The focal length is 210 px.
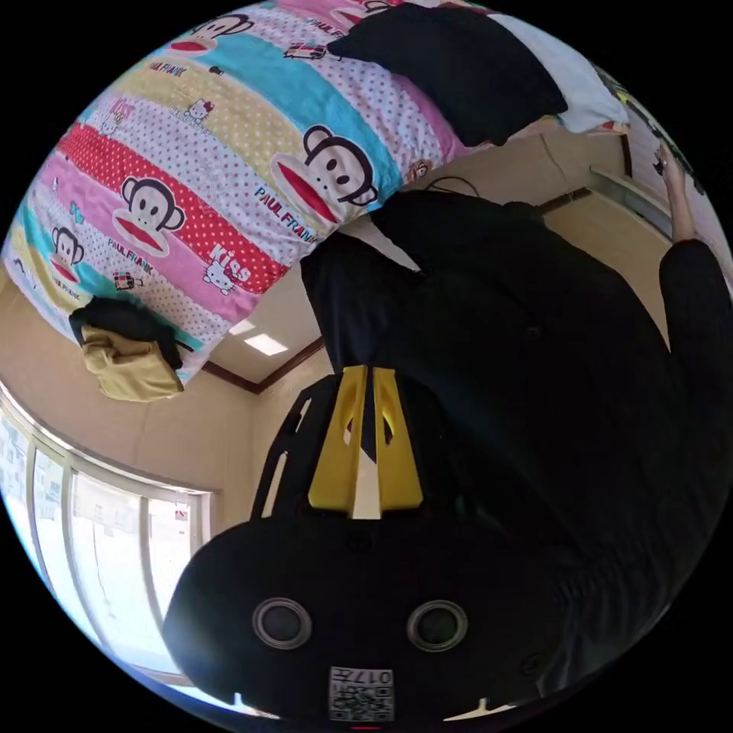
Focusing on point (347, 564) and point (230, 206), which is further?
point (230, 206)

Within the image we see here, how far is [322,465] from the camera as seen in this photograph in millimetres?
72

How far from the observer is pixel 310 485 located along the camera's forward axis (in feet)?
0.218

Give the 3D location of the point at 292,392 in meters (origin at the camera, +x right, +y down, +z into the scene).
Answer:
(-0.486, 0.113, 1.287)

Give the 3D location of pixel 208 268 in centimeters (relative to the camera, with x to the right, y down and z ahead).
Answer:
(-34.5, -22.4, 34.8)

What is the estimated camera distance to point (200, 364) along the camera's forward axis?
544mm

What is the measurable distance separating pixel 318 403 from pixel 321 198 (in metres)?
0.401

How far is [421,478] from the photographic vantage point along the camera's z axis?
0.068 meters

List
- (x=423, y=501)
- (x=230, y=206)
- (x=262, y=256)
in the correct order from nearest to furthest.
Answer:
(x=423, y=501) < (x=230, y=206) < (x=262, y=256)

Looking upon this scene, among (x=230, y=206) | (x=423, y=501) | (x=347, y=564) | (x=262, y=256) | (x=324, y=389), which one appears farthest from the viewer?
(x=262, y=256)

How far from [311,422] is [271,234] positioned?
0.415 m

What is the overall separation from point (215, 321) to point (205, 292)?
0.082 metres

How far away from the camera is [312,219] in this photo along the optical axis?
0.342 meters

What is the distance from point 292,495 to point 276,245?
451 mm

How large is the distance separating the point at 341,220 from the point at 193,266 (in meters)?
0.334

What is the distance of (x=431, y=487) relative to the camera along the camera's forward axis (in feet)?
0.214

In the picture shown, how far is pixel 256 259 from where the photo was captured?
1.214 ft

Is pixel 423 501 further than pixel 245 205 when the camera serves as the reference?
No

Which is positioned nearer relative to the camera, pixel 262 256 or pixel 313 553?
pixel 313 553

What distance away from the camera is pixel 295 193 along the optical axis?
0.944 ft

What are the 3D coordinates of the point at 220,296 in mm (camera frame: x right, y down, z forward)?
(-344, -177, 405)

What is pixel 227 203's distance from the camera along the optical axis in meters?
0.266

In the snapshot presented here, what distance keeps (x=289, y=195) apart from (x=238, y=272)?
19.3 centimetres
